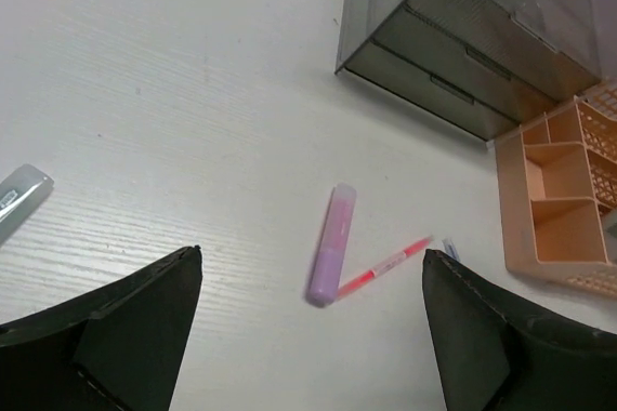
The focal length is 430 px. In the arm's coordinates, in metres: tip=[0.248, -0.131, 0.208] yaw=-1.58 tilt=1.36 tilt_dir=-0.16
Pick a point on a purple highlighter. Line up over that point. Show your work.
Purple highlighter: pixel (323, 293)
Going straight down, the gripper lands at: (166, 330)
Offset right in the image ≈ 0.118 m
Offset up in the image ≈ 0.038 m
Image right, in the arm's axes = (cos(yaw), sin(yaw)) = (cos(-1.58), sin(-1.58)) = (-0.009, -1.000)
Image up, in the arm's axes = (-sin(yaw), cos(yaw)) = (1.000, -0.009)
Move = offset right × image right + offset up × image up = 0.118 × (-0.009, -1.000) + 0.038 × (1.000, -0.009) = (0.037, -0.118) m
Target = tip + move = (0.248, -0.131) + (0.037, -0.118) = (0.285, -0.249) m
Length of the move = √(0.037² + (-0.118)²) = 0.124 m
Lined up before moving (within 0.02 m)? 0.124 ≥ 0.02, so no
